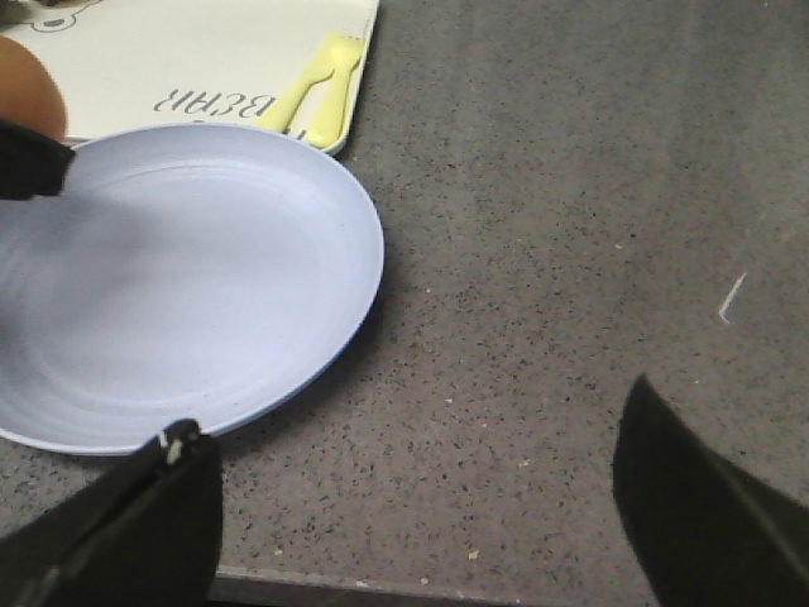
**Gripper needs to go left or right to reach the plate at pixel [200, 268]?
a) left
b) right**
a

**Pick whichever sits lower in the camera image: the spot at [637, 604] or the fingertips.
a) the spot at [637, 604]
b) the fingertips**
a

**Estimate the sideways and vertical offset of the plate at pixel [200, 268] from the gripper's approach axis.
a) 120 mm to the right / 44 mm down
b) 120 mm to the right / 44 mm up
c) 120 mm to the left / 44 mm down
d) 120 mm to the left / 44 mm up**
c

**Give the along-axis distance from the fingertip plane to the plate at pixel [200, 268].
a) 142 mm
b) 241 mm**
b

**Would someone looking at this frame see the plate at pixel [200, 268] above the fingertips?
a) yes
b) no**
a

